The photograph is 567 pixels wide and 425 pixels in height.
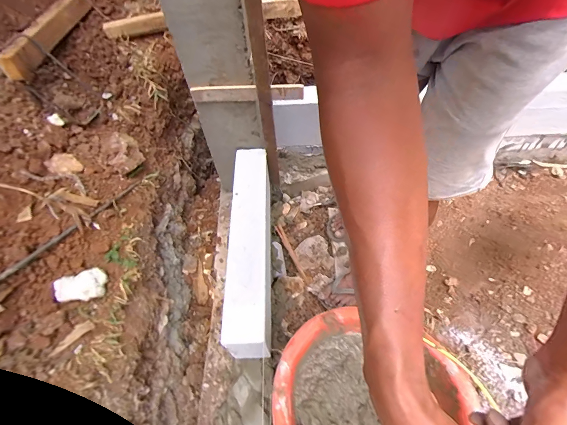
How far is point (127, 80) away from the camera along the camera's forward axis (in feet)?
3.427

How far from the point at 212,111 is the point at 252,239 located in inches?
15.25

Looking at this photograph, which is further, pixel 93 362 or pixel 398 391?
pixel 93 362

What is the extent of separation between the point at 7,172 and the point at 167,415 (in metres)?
0.782

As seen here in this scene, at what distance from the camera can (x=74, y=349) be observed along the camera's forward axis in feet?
2.166

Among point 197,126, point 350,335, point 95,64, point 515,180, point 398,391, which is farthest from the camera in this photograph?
point 197,126

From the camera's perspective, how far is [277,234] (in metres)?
1.152

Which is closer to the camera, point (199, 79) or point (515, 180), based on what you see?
point (199, 79)

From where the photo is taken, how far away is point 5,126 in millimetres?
815

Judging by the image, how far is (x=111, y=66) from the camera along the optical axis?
104.9 centimetres

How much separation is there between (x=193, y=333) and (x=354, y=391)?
70.0 cm

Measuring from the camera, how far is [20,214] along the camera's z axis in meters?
0.738

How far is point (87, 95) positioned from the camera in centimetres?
95.7

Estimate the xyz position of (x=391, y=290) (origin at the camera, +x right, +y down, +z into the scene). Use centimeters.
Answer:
(8.1, 5.8, 22.4)

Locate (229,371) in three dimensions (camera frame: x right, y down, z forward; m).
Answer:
(-0.149, 0.442, 0.832)

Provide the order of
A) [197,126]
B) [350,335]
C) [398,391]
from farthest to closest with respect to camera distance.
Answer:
[197,126] > [350,335] > [398,391]

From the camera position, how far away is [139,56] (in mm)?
1090

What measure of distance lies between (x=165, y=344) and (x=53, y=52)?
3.095 ft

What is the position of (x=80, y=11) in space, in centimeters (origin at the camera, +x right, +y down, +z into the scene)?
(-73.0, -72.0, 107.7)

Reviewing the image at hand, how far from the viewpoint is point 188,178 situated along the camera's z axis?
50.88 inches

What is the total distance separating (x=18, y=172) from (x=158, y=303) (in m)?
0.497

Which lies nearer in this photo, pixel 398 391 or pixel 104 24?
pixel 398 391

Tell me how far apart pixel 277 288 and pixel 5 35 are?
3.901ft
